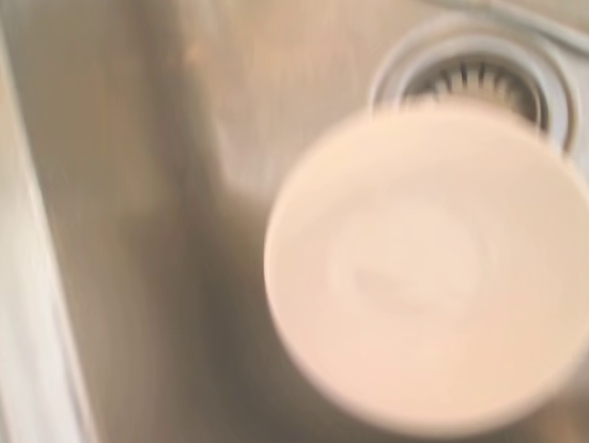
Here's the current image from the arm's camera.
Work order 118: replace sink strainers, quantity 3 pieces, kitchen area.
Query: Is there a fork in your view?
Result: No, there isn't.
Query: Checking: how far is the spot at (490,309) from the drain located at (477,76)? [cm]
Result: 15.1 centimeters
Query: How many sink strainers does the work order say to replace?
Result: 3 pieces
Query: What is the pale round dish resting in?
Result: A metal sink.
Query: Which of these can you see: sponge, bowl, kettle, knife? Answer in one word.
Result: Bowl
